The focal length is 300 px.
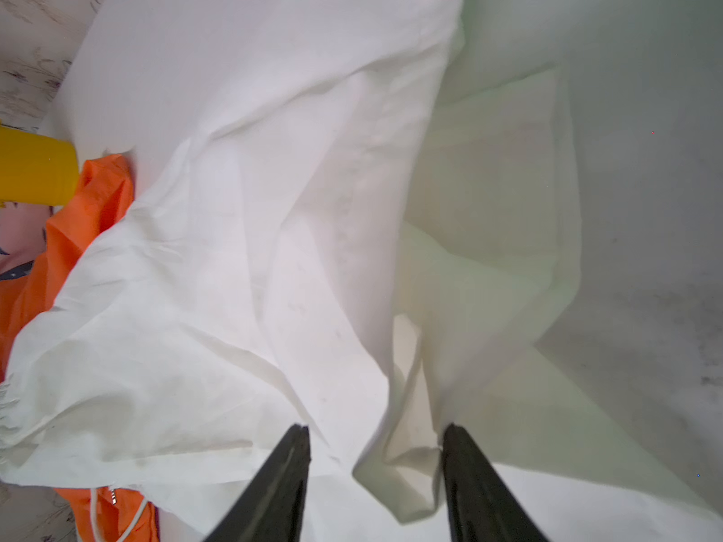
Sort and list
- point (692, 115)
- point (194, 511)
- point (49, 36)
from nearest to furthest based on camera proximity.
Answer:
point (692, 115)
point (194, 511)
point (49, 36)

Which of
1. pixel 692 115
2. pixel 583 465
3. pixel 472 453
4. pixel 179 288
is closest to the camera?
pixel 472 453

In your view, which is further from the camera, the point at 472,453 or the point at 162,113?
the point at 162,113

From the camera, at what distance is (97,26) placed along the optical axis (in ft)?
1.202

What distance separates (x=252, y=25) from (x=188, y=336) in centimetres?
21.5

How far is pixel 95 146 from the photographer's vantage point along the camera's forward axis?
0.387 metres

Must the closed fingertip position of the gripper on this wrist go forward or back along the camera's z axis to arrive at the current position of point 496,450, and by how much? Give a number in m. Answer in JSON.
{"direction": "forward", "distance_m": 0.045}

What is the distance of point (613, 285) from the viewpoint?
4.55 inches

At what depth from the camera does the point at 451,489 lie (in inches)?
3.42

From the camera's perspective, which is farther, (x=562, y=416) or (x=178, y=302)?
(x=178, y=302)

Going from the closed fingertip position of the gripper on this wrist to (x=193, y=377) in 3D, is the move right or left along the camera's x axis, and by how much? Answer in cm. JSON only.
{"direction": "left", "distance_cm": 13.8}

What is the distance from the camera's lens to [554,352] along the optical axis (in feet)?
0.419

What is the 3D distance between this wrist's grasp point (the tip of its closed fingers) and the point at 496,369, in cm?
7.2

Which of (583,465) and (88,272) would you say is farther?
(88,272)

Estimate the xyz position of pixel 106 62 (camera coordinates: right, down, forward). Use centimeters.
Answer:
(-29.3, -22.5, 35.5)

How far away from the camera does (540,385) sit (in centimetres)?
13.1

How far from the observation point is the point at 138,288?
0.853ft

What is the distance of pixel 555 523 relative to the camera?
131mm

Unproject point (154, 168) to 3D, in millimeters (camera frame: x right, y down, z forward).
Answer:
(-201, -93, 298)

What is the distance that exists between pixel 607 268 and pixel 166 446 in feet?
1.060

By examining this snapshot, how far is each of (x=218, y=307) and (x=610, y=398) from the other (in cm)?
21.9

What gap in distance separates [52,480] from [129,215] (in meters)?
0.247

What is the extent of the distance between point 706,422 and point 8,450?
528 mm

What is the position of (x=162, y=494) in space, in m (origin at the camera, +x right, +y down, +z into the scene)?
(-0.185, 0.194, 0.288)

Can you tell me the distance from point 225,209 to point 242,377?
11.1 cm

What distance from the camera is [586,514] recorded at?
0.125 meters

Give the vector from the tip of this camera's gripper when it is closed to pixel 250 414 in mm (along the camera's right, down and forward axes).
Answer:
(-83, 47, 126)
